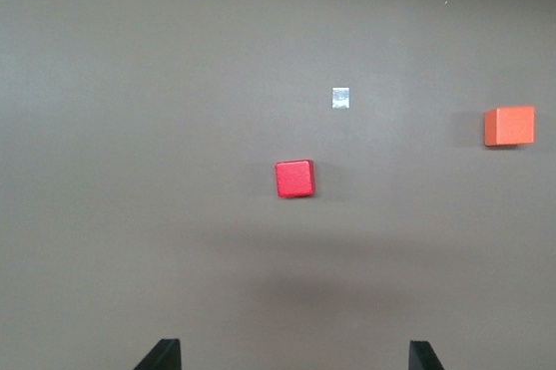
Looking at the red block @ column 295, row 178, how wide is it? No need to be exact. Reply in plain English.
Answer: roughly 5 centimetres
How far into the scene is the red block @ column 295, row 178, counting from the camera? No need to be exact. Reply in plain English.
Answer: Roughly 54 centimetres.
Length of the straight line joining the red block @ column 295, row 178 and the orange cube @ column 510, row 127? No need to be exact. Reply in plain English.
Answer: It comes to 30 centimetres.
